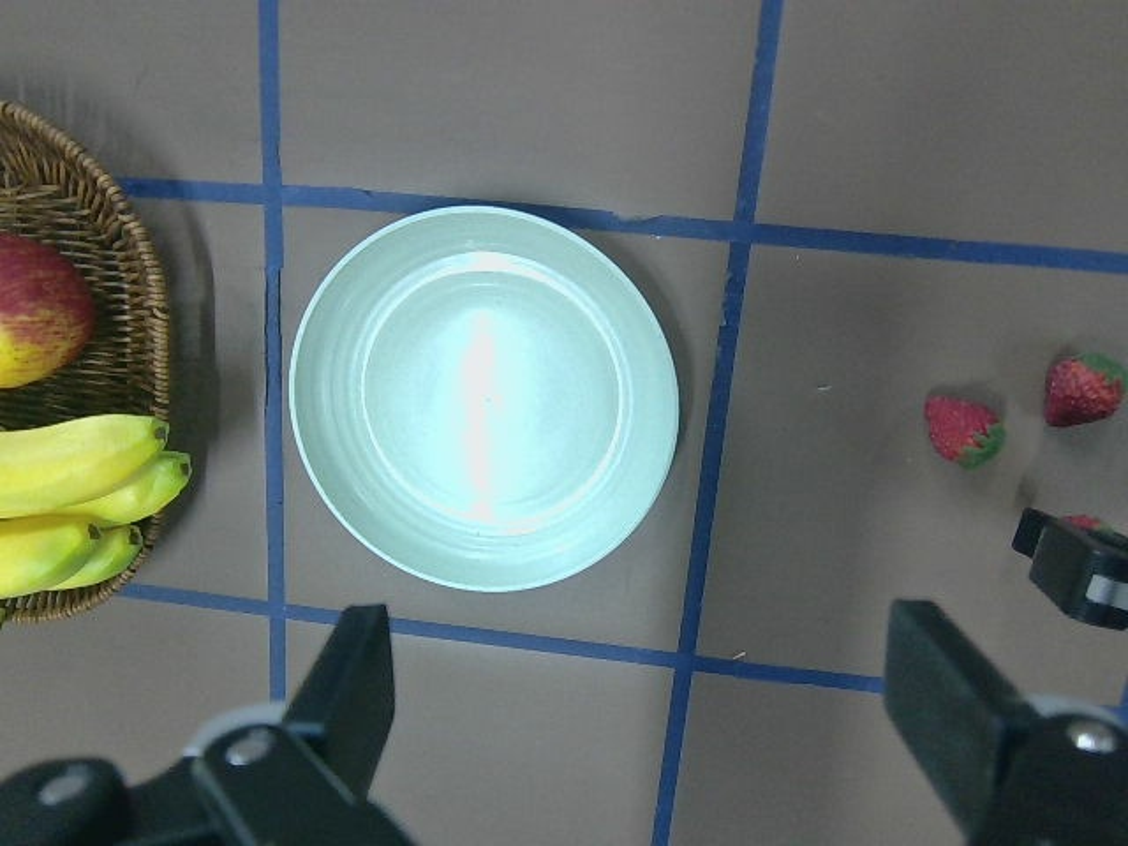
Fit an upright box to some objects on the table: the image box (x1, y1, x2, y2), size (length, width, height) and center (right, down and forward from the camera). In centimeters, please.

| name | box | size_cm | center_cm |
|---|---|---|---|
| light green plate | [289, 206, 679, 592] | [19.3, 19.0, 2.3] | [-4.1, -0.9, 42.6] |

